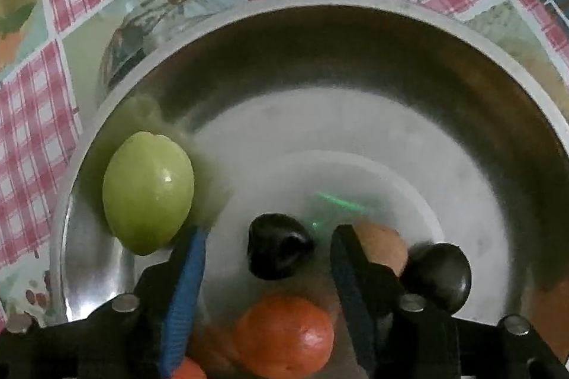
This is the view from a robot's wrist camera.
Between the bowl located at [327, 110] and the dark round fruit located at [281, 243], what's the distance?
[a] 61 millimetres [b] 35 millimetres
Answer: a
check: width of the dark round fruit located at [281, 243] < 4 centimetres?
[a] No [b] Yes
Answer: b
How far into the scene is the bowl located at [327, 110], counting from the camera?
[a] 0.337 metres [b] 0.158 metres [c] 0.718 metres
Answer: b
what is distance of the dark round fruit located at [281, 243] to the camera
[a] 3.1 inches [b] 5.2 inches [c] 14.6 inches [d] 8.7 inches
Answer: b
